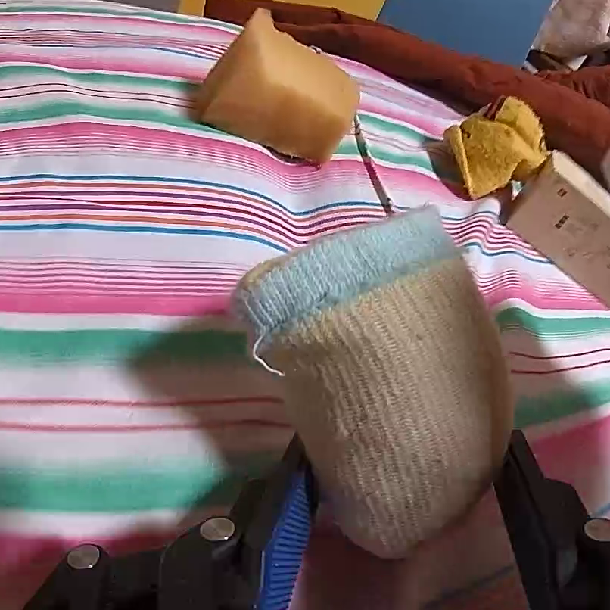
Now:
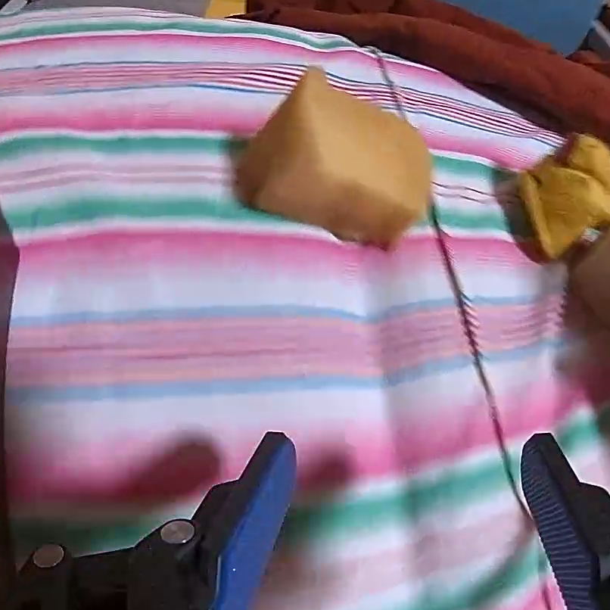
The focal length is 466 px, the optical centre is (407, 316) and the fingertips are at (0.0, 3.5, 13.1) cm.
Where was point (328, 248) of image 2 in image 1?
[264, 156]
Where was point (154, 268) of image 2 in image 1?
[110, 148]
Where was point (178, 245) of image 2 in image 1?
[132, 135]
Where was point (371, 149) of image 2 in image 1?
[309, 71]
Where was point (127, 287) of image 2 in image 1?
[85, 159]
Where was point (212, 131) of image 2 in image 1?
[170, 76]
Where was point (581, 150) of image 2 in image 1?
[507, 108]
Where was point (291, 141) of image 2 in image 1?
[238, 57]
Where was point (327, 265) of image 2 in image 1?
[262, 166]
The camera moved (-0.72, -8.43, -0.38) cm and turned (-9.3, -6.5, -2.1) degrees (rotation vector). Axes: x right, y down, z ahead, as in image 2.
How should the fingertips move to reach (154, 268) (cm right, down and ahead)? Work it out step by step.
Same point in image 1: (110, 148)
Lens distortion: too large to triangulate
Estimated depth ≈ 16.6 cm
Right of the camera ≈ -10.2 cm
Down from the camera ≈ -1.9 cm
Offset = (right, down, depth) - fingertips = (-10.2, -1.9, 16.6) - (0.0, 3.5, 13.1) = (-10.2, -5.4, 3.5) cm
Between the fingers? no
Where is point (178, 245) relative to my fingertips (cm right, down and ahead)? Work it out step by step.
Same point in image 1: (132, 135)
Lens distortion: too large to triangulate
Estimated depth ≈ 17.4 cm
Right of the camera ≈ -9.5 cm
Down from the camera ≈ -2.9 cm
Offset = (right, down, depth) - fingertips = (-9.5, -2.9, 17.4) - (0.0, 3.5, 13.1) = (-9.5, -6.4, 4.3) cm
Between the fingers? no
